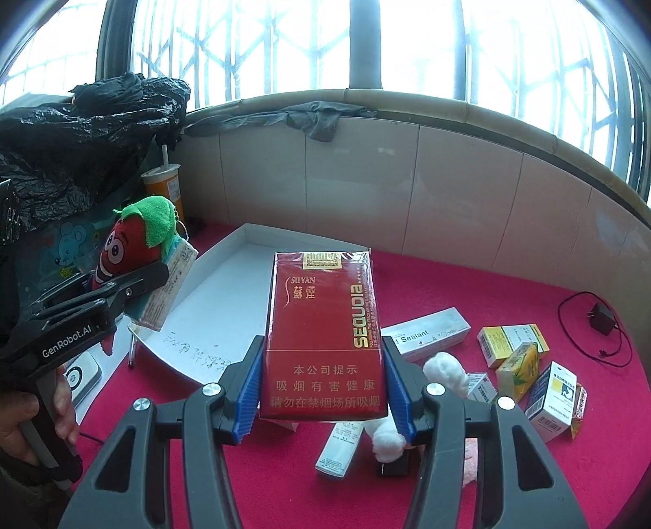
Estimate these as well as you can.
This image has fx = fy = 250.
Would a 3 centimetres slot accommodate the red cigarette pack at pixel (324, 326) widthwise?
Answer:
no
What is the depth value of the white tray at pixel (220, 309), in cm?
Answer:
34.5 centimetres
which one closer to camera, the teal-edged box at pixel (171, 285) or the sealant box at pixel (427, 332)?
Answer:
the teal-edged box
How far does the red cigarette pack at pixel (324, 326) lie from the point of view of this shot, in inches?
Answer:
4.3 inches
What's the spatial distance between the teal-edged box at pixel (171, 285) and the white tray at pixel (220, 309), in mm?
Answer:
187 millimetres
